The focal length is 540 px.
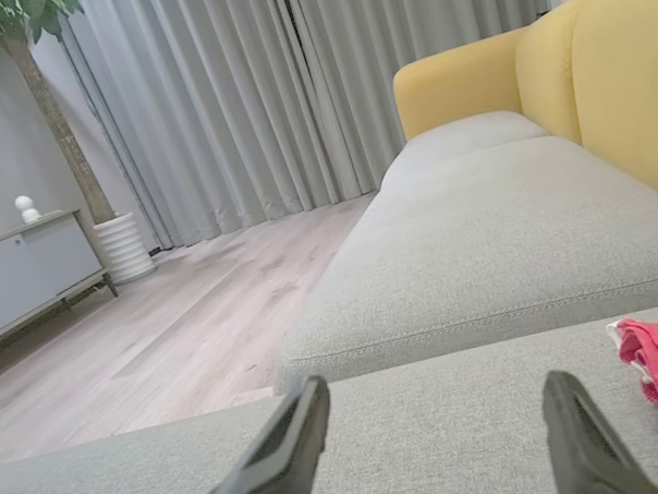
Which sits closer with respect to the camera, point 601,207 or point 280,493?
point 280,493

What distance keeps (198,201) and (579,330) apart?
378.0 cm

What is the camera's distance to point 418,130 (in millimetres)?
2763

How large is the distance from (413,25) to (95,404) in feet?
9.005

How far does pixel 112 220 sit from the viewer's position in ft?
10.881

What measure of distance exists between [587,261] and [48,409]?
5.711 ft

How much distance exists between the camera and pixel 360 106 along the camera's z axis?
141.59 inches

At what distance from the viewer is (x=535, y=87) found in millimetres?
1972

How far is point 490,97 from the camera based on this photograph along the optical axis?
2587 millimetres

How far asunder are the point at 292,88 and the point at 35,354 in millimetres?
2128

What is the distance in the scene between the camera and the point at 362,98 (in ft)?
11.757

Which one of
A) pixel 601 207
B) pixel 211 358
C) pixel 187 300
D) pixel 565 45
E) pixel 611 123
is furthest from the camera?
pixel 187 300

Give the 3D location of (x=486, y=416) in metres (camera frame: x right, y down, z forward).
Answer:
(0.095, 0.102, 0.308)

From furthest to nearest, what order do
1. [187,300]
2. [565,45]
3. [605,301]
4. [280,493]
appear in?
[187,300]
[565,45]
[605,301]
[280,493]

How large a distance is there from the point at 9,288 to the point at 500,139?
6.866ft

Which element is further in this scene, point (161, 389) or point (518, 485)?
point (161, 389)

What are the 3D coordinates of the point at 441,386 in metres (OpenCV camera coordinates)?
(0.078, 0.097, 0.365)

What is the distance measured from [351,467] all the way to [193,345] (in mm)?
1656

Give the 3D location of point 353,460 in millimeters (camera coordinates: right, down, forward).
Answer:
(13, 127, 309)

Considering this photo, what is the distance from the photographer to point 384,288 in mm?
666

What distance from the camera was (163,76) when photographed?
3.812m

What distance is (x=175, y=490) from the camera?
1.145ft

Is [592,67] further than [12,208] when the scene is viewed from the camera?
No
